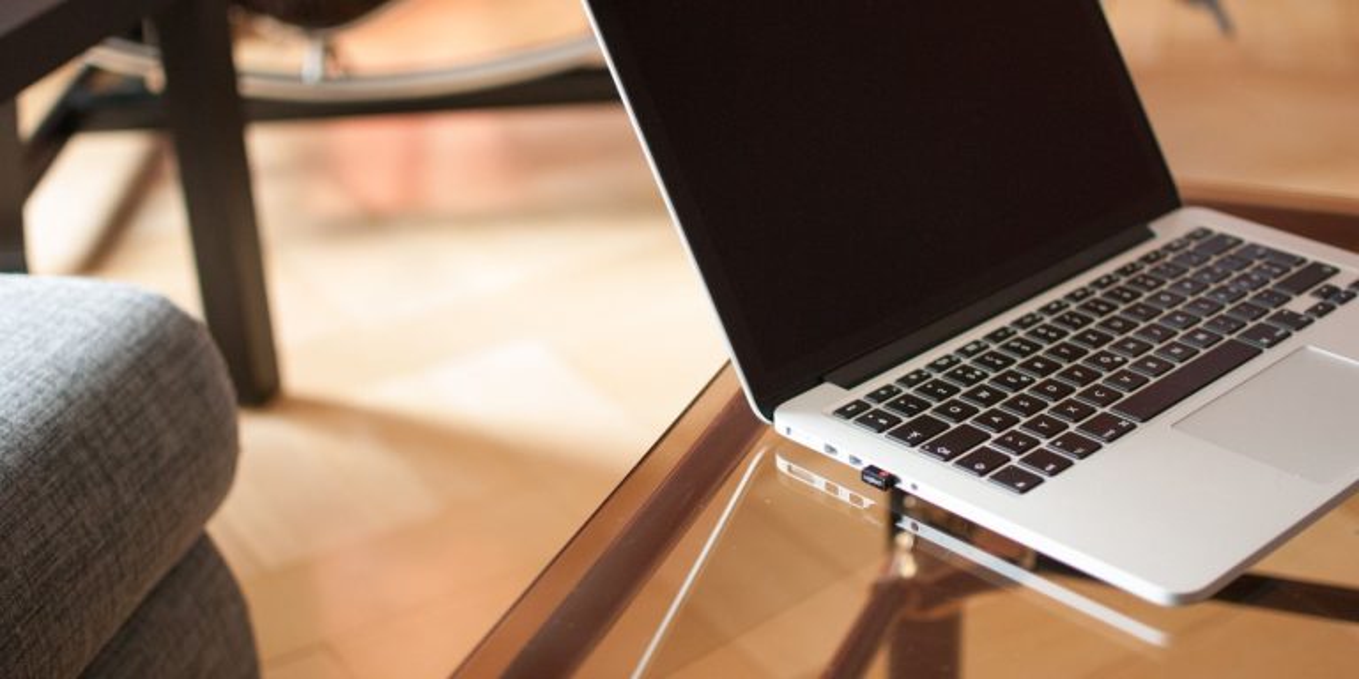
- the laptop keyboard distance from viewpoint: 1.2 m
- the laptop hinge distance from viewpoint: 1.3 m
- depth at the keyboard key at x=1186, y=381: 1.2 m
